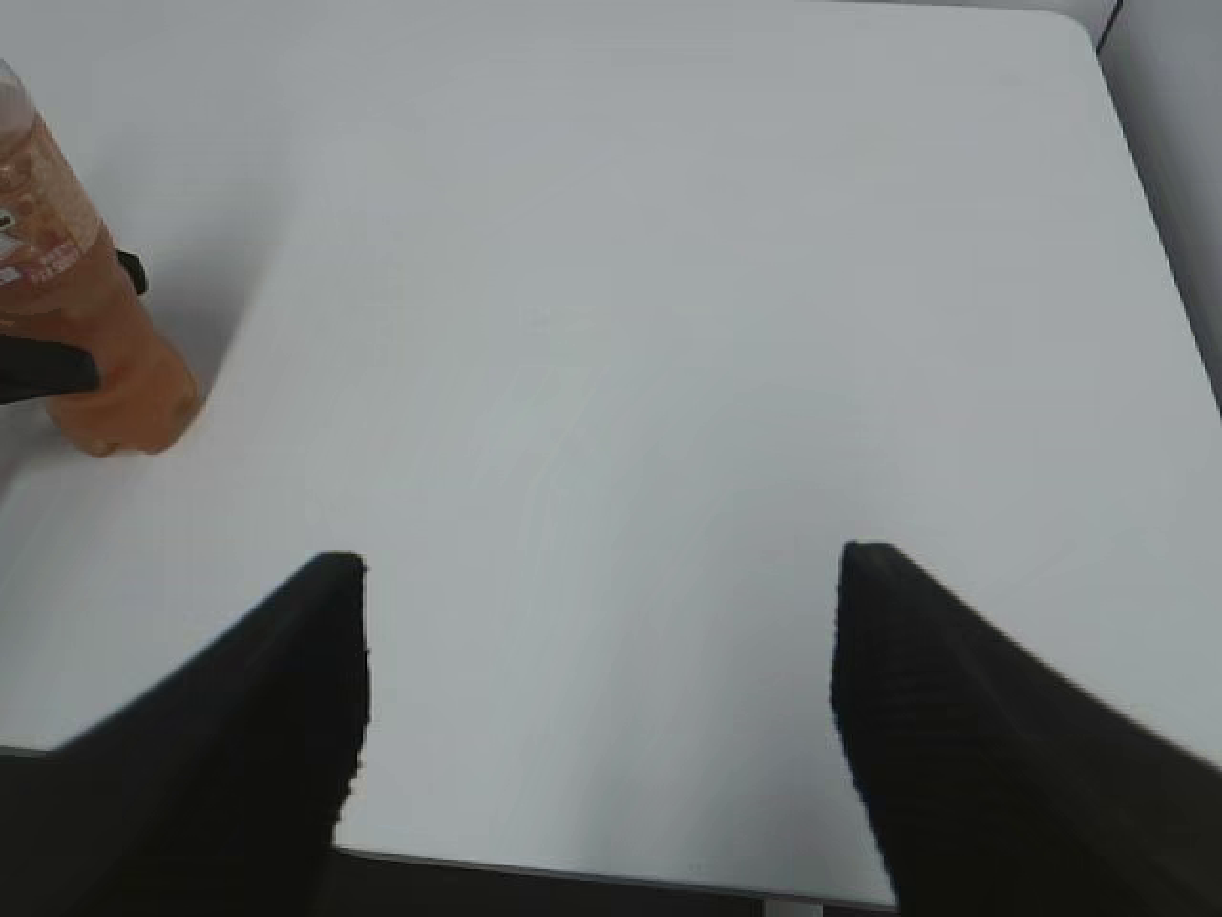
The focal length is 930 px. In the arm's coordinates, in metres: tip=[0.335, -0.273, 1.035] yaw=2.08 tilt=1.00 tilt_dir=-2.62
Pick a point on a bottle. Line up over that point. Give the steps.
Bottle: at (94, 346)
Going straight down, the gripper lands at: (605, 900)
Gap right in the image ~ -0.216 m
Gap up in the image ~ 0.209 m
Image right, in the arm's axes = (cos(yaw), sin(yaw)) = (cos(2.08), sin(2.08)) = (-0.487, 0.873)
Image up, in the arm's axes = (-sin(yaw), cos(yaw)) = (-0.873, -0.487)
Move = gap right * image right + gap up * image up = -0.216 * (-0.487, 0.873) + 0.209 * (-0.873, -0.487) = (-0.077, -0.290) m
Goal = tip + move = (0.335, -0.273) + (-0.077, -0.290) = (0.258, -0.563) m
Distance to move = sqrt((-0.077)**2 + (-0.290)**2) = 0.300 m
Lined up already (within 0.02 m)? 0.300 >= 0.02, so no
